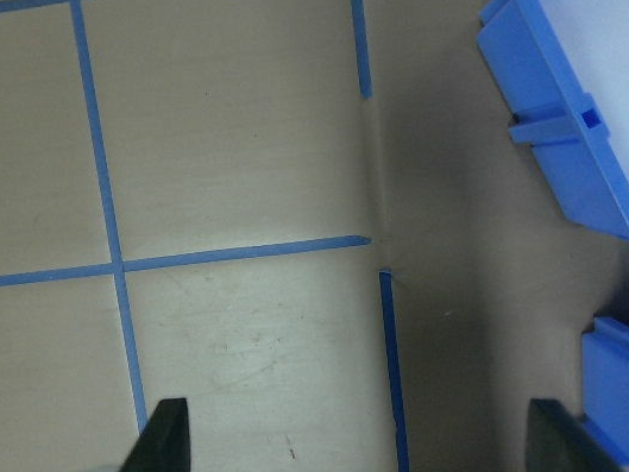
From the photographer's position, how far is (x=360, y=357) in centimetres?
50.1

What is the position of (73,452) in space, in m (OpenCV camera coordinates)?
(-0.233, 0.209, 0.527)

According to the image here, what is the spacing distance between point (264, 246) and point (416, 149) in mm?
158

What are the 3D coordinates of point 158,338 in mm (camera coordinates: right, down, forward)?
(-145, 95, 509)

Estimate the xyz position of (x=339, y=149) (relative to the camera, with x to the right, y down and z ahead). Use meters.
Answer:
(0.022, -0.076, 0.480)

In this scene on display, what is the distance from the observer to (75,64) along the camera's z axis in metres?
0.481

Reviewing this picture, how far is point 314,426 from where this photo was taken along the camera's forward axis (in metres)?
0.511

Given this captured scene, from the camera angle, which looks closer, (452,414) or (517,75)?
(517,75)

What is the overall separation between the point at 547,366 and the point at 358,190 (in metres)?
0.230

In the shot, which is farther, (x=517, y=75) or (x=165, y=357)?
(x=165, y=357)

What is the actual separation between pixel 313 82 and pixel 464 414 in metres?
0.326

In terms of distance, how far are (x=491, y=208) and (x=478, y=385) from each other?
16.0 cm

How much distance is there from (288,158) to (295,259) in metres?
0.090

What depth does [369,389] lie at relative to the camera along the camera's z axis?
1.656 feet

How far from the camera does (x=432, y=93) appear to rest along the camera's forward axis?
47.0cm

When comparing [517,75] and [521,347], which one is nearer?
[517,75]

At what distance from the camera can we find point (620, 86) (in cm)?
45.6

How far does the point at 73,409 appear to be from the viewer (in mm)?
521

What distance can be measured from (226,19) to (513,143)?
26.7 cm

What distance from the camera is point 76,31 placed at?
0.477 metres

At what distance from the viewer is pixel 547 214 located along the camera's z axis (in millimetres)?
478
